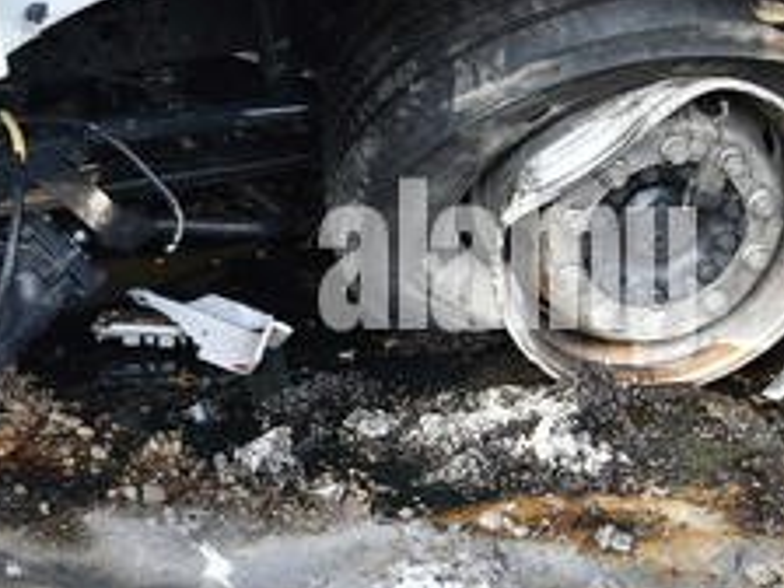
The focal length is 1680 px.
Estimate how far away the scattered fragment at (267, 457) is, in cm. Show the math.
Edges: (232, 457), (298, 457)
Physical span ≈ 14.6 cm
Span in the image = 298 - 232 = 66 px
Distance = focal length * physical span / span in the image = 1680 * 14.6 / 66 = 371.6 cm
